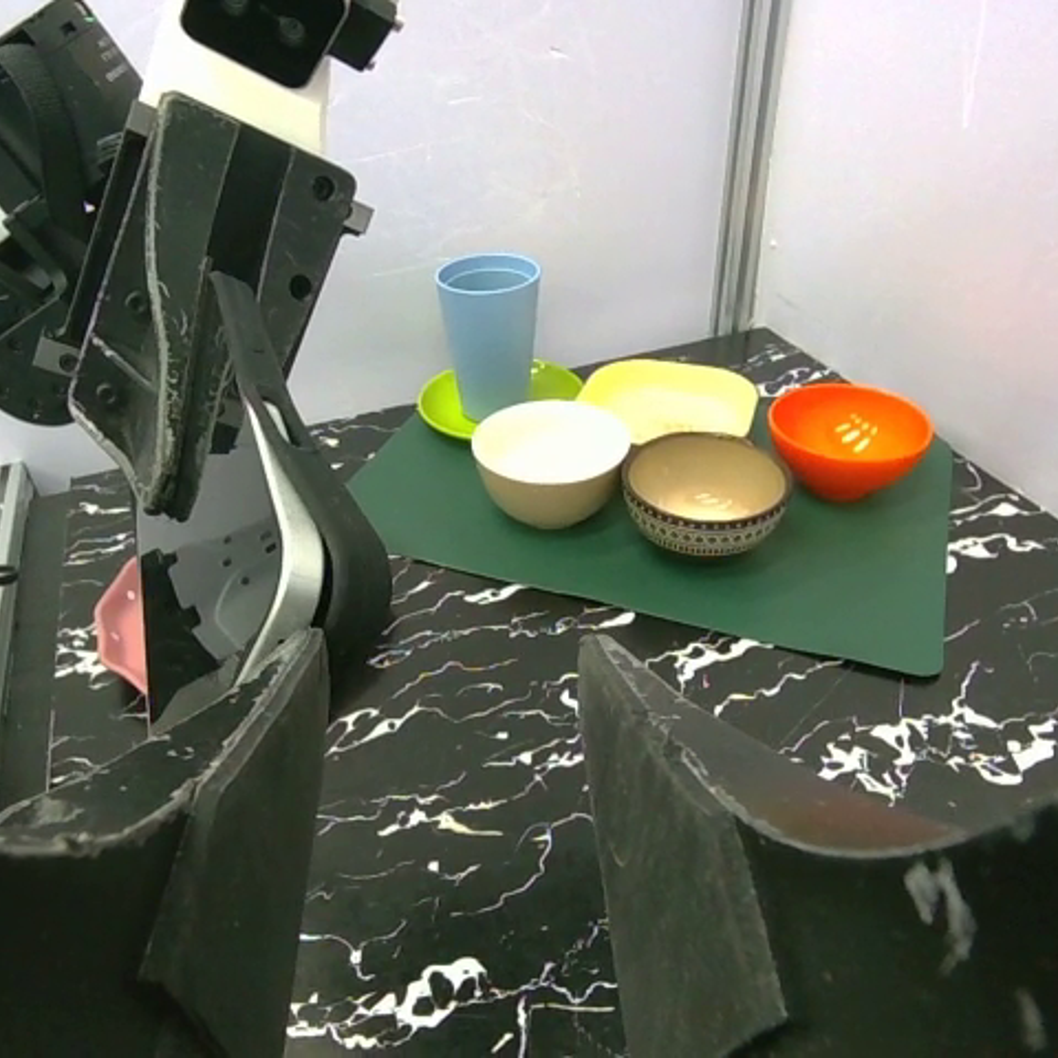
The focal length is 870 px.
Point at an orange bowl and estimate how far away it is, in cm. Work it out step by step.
Location: (847, 439)
Opposite edges: (774, 443), (929, 443)
Size in pixels = 929 - 774 = 155 px
Actual size ≈ 10.7 cm
Distance = focal length × actual size / size in pixels = 870 × 10.7 / 155 = 60.1 cm
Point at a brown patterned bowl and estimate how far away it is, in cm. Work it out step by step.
Location: (706, 494)
Opposite edges: (624, 494), (790, 494)
Size in pixels = 790 - 624 = 166 px
Actual size ≈ 10.7 cm
Distance = focal length × actual size / size in pixels = 870 × 10.7 / 166 = 56.1 cm
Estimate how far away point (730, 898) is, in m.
0.065
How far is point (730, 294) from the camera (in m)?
0.905
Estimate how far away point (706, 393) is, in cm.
75.2
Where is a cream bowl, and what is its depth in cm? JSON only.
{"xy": [549, 457], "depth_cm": 66.6}
